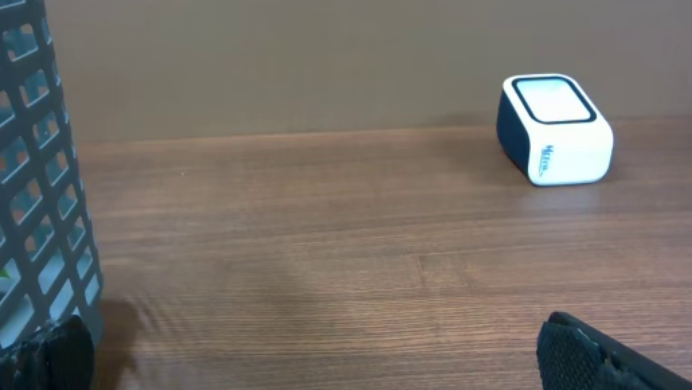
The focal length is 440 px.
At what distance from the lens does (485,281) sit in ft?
1.179

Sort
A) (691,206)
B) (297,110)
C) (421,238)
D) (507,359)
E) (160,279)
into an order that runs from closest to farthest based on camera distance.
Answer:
1. (507,359)
2. (160,279)
3. (421,238)
4. (691,206)
5. (297,110)

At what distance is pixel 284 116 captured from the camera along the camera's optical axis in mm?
607

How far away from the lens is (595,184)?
1.590 feet

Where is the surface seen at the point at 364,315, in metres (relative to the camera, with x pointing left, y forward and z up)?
(-0.014, 0.329, -0.090)

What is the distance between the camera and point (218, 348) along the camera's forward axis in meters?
0.302

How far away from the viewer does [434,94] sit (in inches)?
23.75

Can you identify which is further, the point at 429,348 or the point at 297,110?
the point at 297,110

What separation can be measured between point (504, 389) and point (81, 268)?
27.3 centimetres

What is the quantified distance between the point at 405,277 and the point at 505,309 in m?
0.079

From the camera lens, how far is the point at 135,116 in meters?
0.593

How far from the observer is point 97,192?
487 mm

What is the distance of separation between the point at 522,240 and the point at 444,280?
0.094 m

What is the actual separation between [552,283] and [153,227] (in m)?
0.365

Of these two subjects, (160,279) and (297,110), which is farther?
(297,110)

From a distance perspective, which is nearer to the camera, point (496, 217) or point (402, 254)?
point (402, 254)

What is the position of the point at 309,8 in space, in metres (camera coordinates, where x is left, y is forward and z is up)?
(0.045, 0.534, 0.231)

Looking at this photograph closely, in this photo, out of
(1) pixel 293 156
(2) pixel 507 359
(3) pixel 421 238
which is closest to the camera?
(2) pixel 507 359

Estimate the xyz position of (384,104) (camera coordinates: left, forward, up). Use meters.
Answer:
(-0.053, 0.606, 0.126)

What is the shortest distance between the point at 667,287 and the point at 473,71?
34.3cm

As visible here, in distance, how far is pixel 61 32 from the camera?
0.527 m

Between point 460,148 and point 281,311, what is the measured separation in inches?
13.25

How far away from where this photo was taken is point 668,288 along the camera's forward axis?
351 mm
